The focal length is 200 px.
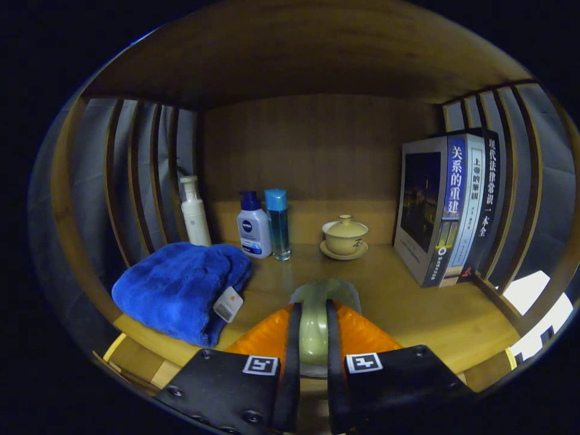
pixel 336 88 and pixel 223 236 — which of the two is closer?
pixel 336 88

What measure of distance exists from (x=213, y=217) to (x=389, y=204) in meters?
0.39

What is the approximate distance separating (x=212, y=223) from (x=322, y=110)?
0.37 meters

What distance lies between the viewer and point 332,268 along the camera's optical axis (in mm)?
302

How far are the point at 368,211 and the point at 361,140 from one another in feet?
0.53

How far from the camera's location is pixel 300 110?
0.33m

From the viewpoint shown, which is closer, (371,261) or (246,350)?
(246,350)

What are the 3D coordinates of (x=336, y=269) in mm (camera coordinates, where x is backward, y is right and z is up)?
(-299, 73, -96)

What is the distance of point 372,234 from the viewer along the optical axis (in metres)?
0.38

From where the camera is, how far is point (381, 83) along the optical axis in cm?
24.3

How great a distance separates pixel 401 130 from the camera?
0.30m

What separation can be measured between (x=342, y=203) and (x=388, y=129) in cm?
20.0

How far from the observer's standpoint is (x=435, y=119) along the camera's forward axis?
0.28 meters

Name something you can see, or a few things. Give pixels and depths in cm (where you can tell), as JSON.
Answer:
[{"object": "bench", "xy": [404, 302]}, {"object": "white pump bottle", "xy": [195, 211]}, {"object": "slim blue bottle", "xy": [278, 223], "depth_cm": 31.9}, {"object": "blue towel", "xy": [180, 290]}, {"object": "pale green cup", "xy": [319, 302]}, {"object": "saucer", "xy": [344, 257], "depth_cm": 32.1}]

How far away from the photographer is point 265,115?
33.7 centimetres

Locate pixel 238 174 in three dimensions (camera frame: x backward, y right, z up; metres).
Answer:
(-0.384, -0.107, 0.100)

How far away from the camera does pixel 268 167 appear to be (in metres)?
0.37

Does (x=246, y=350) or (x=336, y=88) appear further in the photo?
(x=336, y=88)
